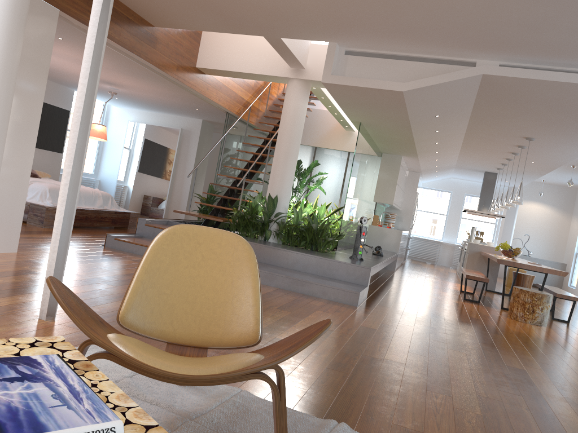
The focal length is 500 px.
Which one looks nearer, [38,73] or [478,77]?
[38,73]

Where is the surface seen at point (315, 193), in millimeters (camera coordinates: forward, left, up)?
(11035, -591, 504)

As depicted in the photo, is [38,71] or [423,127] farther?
[423,127]

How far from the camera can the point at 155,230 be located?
649cm

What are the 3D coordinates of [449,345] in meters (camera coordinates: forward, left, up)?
(4.14, -1.32, -1.07)

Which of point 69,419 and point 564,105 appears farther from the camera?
point 564,105

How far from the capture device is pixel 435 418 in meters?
2.46

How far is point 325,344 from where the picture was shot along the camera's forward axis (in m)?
3.45

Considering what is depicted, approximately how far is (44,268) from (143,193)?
6786mm

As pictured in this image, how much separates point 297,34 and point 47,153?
631 centimetres

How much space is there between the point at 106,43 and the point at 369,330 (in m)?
4.16

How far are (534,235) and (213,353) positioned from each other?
41.4 feet

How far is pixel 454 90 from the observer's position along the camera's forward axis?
5386mm

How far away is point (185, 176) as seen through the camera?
10.7 metres

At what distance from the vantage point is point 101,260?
5069 mm

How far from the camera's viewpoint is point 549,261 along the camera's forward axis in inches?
504

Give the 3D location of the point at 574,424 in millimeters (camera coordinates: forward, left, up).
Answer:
(2746, -1565, -1144)

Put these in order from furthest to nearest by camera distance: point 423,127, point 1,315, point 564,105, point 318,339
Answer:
point 423,127 > point 564,105 > point 318,339 > point 1,315

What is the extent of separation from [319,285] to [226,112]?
4.50m

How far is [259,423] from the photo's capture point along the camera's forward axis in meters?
2.02

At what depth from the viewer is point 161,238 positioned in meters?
2.09

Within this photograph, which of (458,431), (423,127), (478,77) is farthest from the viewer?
(423,127)

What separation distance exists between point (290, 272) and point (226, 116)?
157 inches
